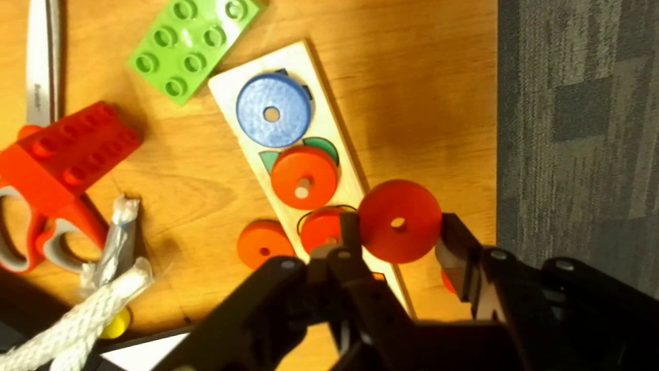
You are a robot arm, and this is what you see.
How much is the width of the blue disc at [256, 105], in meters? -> 0.036 meters.
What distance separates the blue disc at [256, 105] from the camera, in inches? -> 7.1 inches.
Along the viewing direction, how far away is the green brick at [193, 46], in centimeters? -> 17.1 centimeters.
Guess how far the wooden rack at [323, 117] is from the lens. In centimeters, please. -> 19.3 centimeters.
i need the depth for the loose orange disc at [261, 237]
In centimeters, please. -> 23.3 centimeters.
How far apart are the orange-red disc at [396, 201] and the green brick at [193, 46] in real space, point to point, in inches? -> 4.5 inches.
